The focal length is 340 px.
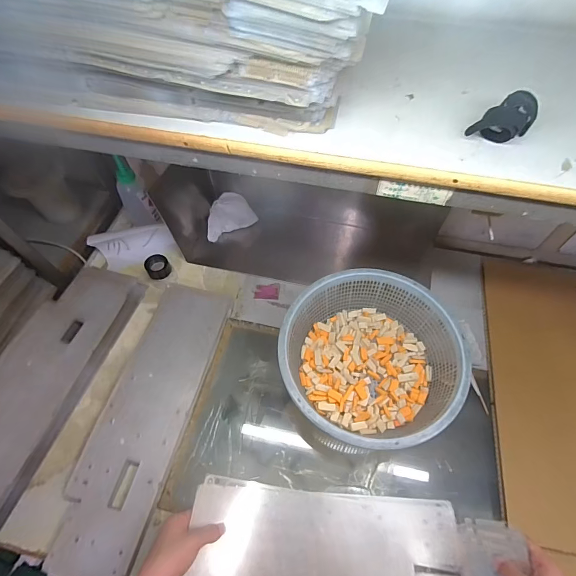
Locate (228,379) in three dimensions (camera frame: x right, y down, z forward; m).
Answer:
(-0.092, 0.147, 0.537)

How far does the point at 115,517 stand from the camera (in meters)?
0.420

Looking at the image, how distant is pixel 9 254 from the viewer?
531mm

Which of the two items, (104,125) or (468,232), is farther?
(468,232)

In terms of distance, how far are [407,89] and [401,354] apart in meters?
0.359

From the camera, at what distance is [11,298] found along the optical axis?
549mm

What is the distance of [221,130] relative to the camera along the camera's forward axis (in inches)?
11.52

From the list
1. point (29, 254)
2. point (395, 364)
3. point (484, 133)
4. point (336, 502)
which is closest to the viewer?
point (484, 133)

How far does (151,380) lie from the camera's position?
51.0 centimetres

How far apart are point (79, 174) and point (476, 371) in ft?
2.632

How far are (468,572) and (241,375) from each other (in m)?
0.390

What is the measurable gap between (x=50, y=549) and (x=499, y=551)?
53.2 cm

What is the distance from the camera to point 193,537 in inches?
14.65

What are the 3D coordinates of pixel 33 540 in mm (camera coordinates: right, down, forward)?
(-309, 310, 414)

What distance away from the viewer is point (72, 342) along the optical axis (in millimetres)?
523

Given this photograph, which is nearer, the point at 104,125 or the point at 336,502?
the point at 104,125

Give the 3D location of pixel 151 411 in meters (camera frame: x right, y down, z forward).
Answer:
(-0.193, 0.177, 0.485)

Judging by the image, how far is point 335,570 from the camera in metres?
0.394

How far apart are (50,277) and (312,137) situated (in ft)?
1.819

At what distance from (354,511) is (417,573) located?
9.8 centimetres

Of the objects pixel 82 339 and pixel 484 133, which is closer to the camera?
pixel 484 133

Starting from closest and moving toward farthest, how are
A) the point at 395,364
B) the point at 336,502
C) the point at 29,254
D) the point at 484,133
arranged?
the point at 484,133
the point at 336,502
the point at 395,364
the point at 29,254

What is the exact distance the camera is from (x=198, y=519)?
1.283 feet
